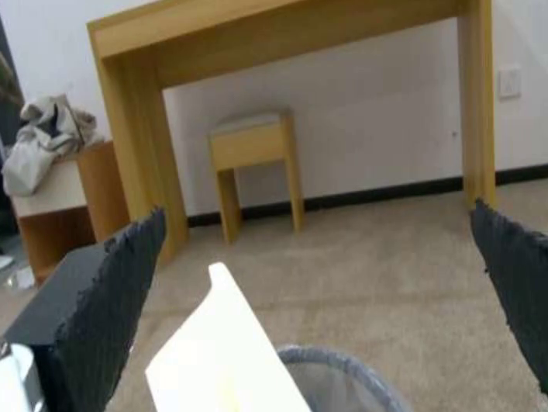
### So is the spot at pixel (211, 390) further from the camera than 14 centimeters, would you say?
Yes

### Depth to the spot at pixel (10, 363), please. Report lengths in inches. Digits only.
2.6

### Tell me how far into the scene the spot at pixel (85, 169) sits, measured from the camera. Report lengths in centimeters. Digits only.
156.4

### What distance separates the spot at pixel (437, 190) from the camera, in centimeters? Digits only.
166.5

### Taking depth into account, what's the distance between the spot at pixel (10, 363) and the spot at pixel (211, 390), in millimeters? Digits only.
225

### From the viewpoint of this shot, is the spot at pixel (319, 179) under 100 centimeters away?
No

